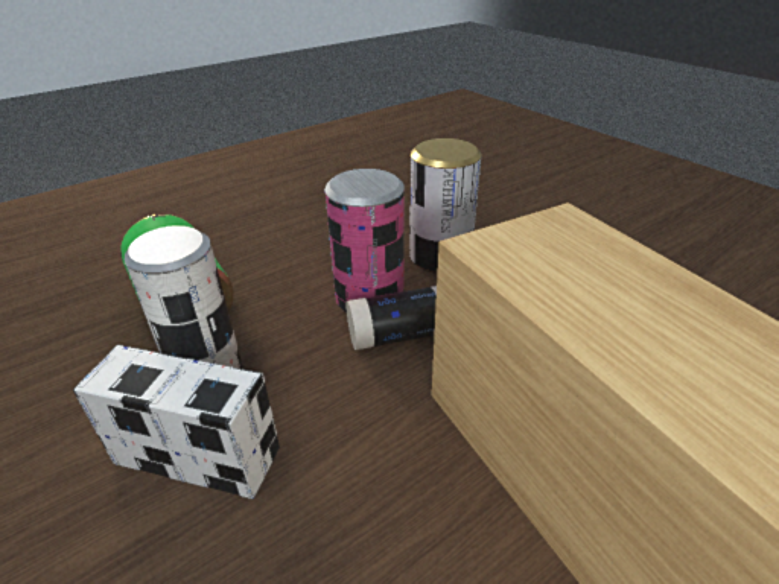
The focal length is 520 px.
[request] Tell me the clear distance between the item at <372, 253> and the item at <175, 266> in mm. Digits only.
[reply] 107
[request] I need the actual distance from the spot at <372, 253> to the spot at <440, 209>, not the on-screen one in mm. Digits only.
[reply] 94
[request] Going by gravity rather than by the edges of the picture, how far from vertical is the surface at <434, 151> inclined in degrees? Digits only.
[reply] 90
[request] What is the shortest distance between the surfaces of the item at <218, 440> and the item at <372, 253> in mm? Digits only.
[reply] 148
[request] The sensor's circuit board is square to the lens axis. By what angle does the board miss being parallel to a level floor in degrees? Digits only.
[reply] 53
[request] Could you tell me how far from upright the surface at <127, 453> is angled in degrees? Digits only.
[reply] 0
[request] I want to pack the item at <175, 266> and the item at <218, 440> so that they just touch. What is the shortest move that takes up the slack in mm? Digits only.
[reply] 13
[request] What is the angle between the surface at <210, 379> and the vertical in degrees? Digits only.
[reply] 90
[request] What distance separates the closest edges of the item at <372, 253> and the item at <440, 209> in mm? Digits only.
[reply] 36
